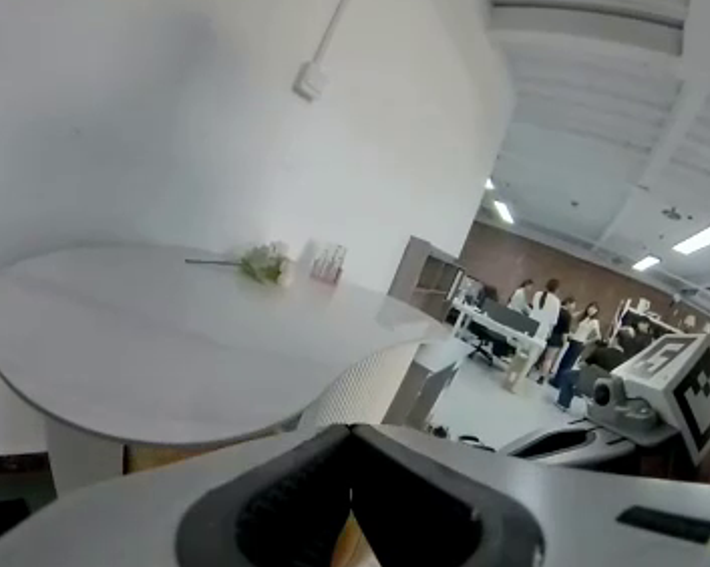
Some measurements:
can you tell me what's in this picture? it's a tilted view from a gripper in an office, with a rounded pale table holding a flower and a small clear and reddish item by a plain wall, and a group of people around desks in the background.
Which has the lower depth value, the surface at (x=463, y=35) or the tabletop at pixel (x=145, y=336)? The tabletop at pixel (x=145, y=336)
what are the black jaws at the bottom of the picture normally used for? they're used for gripping and picking up objects.
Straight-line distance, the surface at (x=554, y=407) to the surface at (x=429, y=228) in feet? 11.8 ft
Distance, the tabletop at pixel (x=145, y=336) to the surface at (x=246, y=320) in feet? 0.6 ft
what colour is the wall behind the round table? the wall is white.
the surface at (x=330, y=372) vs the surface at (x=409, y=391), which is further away The surface at (x=409, y=391)
